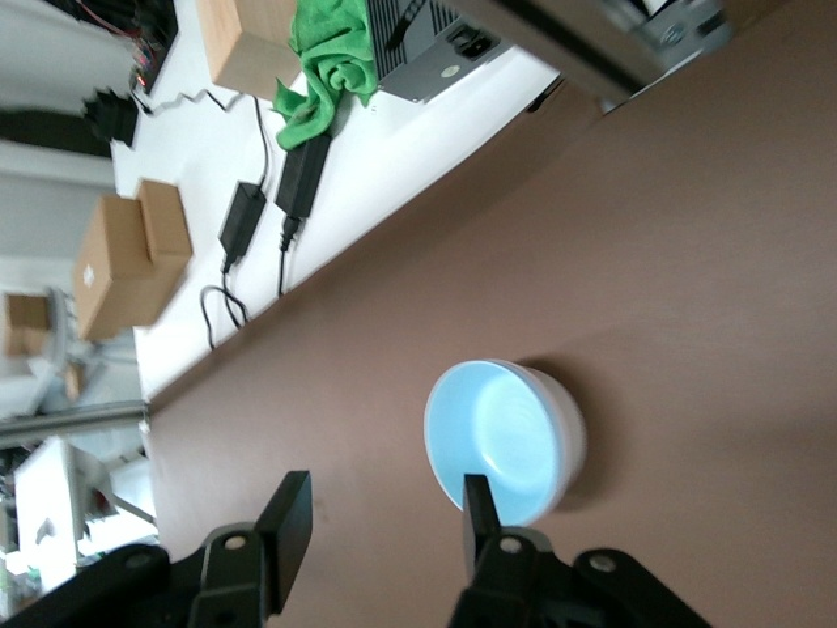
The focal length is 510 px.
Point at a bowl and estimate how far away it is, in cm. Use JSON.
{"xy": [501, 421], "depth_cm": 41.3}
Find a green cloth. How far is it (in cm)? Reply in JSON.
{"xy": [330, 29], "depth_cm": 50.1}
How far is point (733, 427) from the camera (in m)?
0.305
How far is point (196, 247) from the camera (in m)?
0.912
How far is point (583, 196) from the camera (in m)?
0.373
